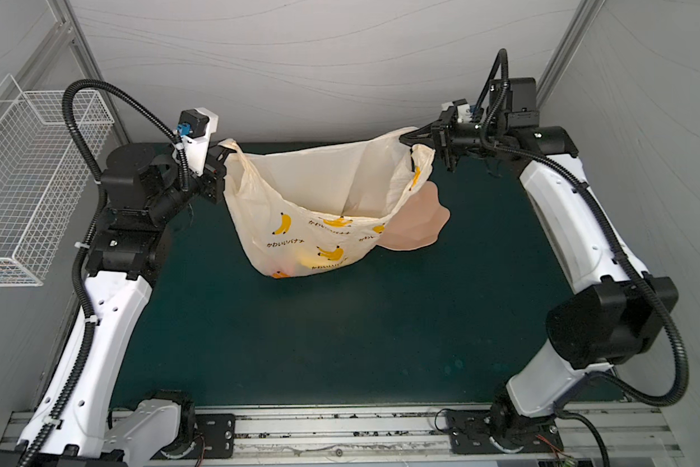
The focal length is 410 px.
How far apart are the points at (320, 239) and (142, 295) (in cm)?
39.7
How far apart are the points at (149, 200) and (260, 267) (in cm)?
37.4
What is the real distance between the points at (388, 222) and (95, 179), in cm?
49.0
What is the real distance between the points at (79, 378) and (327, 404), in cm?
52.7
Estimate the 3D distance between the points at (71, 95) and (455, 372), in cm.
83.3
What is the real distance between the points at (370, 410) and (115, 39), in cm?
102.0
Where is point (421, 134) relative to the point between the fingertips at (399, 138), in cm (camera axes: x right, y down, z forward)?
3.8, -0.7, -1.6
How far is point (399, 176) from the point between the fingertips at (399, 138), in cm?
7.2
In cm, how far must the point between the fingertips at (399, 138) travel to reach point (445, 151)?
9.9
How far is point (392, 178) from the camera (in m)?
0.785
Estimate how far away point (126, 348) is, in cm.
47.2
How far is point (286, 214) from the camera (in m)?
0.787
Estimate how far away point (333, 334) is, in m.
0.884
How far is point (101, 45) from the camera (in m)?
1.015
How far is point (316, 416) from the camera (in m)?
0.780
